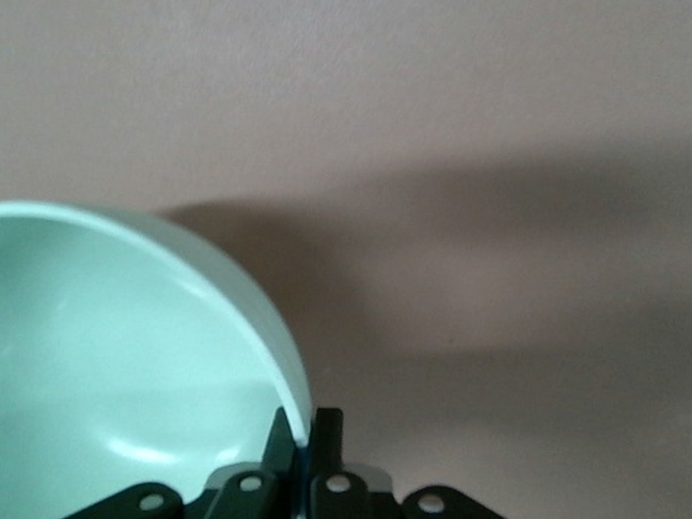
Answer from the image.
pixel of the bowl:
[70, 366]
the spot at pixel [558, 121] camera distance:
7.2 inches
